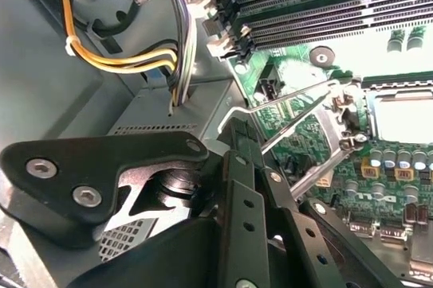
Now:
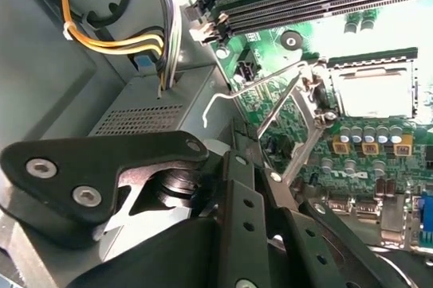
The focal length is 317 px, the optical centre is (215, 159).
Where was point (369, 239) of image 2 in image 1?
[394, 265]
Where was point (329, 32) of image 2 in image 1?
[368, 49]
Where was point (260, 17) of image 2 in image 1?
[288, 31]
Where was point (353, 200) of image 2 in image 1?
[377, 223]
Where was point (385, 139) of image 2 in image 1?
[423, 166]
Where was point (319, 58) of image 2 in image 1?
[352, 77]
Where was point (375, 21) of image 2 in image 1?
[424, 39]
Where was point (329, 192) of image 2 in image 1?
[351, 213]
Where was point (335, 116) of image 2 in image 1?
[366, 138]
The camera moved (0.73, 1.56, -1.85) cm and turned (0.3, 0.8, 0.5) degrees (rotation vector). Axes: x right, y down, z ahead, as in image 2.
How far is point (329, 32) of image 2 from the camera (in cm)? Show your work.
In image 1: (368, 49)
Lens distortion: small
Corrected for the turn = (368, 49) rotated by (-0.3, -0.8, -0.5) degrees = (361, 50)
Shift in x = 361 − 329 = 32 px
Pixels from centre = 361 − 215 = 146 px
Depth = (focal length × move right − pixels from centre × move ahead) ÷ shift = (317 × 0.73 − 146 × (-1.85)) ÷ 32 = (231.41 − (-270.1)) ÷ 32 = 501.51 ÷ 32 = 15.7 cm
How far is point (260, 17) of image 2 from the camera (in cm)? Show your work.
In image 1: (288, 31)
Lens distortion: small
Corrected for the turn = (288, 31) rotated by (-0.3, -0.8, -0.5) degrees = (282, 33)
Shift in x = 282 − 260 = 22 px
Pixels from centre = 282 − 215 = 67 px
Depth = (focal length × move right − pixels from centre × move ahead) ÷ shift = (317 × 0.73 − 67 × (-1.85)) ÷ 22 = (231.41 − (-123.95)) ÷ 22 = 355.36 ÷ 22 = 16.2 cm
